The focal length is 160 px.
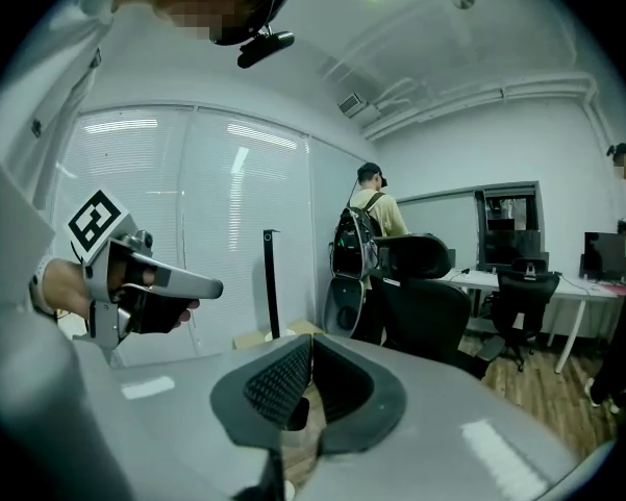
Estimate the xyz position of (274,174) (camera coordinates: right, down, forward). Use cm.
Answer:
(-35.4, -70.7, 136.8)

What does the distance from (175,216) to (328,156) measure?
5.585ft

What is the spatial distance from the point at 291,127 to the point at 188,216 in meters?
1.332

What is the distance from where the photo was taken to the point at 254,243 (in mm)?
1271

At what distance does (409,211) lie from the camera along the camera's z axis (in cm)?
219.8

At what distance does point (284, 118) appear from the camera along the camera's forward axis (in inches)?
56.05

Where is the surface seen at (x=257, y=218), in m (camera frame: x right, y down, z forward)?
(-0.466, -0.276, 1.284)

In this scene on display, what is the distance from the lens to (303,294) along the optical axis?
5.077 ft

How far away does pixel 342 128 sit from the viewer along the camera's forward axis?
1.929 m

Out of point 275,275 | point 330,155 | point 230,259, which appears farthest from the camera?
point 330,155

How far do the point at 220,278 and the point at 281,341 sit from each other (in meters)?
1.240

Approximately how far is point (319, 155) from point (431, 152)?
161.8 centimetres

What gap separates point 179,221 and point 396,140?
3018 mm

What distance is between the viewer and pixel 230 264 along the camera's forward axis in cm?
115.5

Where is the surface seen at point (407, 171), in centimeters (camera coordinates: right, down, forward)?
(143.3, -121.0, 206.3)

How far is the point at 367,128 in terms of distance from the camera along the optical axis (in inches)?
82.83

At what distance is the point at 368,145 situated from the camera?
2265mm

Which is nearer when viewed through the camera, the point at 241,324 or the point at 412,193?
the point at 241,324

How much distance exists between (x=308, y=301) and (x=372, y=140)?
8.655ft

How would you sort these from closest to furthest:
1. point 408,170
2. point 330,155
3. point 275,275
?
point 275,275 → point 330,155 → point 408,170

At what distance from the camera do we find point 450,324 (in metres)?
0.355

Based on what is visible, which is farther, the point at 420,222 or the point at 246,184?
the point at 420,222

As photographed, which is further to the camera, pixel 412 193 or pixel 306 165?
pixel 412 193
